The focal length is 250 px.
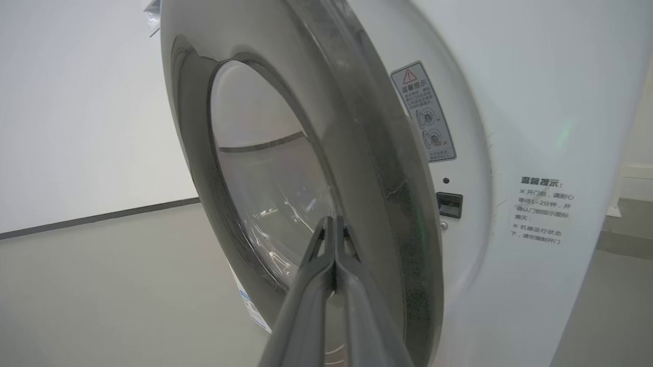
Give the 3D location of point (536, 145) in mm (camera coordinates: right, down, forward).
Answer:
(133, -23, 152)

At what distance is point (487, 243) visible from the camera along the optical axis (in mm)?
199

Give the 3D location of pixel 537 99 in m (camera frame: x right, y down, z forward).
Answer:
(0.128, -0.050, 0.145)

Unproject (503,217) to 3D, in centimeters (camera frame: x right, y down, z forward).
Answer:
(13.2, 2.6, 18.1)

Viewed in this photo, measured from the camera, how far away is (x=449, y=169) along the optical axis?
0.210m

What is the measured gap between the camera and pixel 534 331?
7.44 inches

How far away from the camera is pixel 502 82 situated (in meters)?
0.154

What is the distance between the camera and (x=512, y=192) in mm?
170

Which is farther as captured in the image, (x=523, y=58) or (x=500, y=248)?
(x=500, y=248)

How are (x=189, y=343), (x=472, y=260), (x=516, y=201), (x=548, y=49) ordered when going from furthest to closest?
(x=189, y=343)
(x=472, y=260)
(x=516, y=201)
(x=548, y=49)

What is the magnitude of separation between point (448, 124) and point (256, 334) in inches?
27.59

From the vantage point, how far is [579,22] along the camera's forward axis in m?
0.122

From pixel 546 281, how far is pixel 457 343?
11.6 centimetres

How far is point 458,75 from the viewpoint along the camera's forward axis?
0.582 feet

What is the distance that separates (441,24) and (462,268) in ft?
0.657

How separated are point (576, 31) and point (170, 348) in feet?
3.056

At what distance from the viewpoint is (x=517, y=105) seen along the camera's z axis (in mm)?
153

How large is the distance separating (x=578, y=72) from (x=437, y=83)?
0.273 ft

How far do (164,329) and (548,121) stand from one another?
3.142 ft

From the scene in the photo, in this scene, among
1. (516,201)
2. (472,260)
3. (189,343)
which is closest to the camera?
(516,201)

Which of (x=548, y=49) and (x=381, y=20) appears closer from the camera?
(x=548, y=49)

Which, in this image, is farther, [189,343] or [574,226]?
[189,343]

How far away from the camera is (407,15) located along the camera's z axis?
0.184 metres
